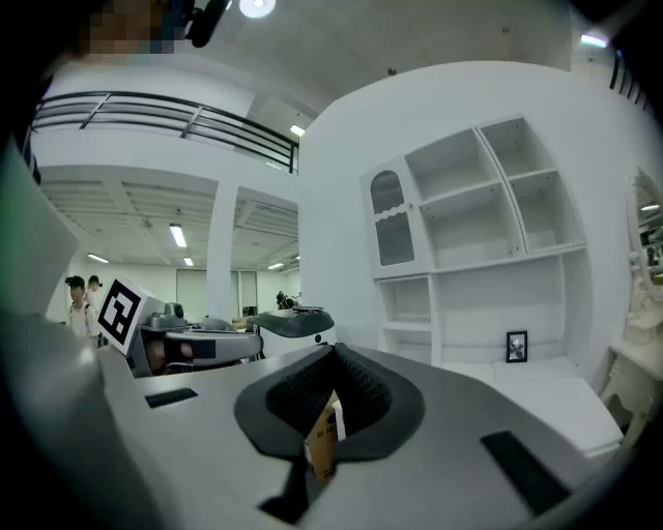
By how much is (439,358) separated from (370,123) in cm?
192.7

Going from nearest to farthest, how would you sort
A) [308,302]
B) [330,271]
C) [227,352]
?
[227,352]
[330,271]
[308,302]

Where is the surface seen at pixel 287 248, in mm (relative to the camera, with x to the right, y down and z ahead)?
(-1233, -423, 4119)

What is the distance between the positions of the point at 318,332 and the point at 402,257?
742 mm

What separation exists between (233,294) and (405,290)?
6.64 meters

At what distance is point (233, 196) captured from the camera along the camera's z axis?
54.62 inches

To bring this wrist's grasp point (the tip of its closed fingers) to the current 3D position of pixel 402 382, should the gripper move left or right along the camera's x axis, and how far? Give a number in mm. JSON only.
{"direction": "right", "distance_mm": 37}

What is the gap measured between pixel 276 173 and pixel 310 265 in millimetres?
1237

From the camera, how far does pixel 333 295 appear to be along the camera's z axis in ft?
4.74

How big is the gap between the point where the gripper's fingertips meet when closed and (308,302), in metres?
1.69

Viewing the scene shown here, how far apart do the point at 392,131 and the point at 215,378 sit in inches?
62.99

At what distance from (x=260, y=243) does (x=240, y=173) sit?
7.843ft

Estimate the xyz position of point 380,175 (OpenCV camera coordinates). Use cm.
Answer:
(27.4, -51.6, 81.5)

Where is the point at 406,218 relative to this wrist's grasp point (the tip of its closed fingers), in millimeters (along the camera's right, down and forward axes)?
(366, -277, 604)

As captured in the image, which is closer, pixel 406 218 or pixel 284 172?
pixel 406 218

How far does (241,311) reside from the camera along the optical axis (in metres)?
5.58

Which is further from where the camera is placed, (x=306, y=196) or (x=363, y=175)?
(x=306, y=196)

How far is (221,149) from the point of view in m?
1.26

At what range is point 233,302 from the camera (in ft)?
18.56

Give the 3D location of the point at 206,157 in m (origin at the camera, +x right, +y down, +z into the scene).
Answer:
(-1.308, -1.106, 1.168)

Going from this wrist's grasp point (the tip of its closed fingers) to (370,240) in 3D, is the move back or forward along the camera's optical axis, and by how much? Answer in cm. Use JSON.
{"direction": "forward", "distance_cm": 74.8}

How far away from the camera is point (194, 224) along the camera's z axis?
2294 mm

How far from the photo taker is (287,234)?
312.4cm

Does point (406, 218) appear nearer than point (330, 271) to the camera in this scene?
Yes

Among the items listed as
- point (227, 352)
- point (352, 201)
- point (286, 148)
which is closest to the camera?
point (227, 352)

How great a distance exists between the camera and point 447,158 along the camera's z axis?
0.69 metres

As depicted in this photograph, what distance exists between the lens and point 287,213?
2.40 metres
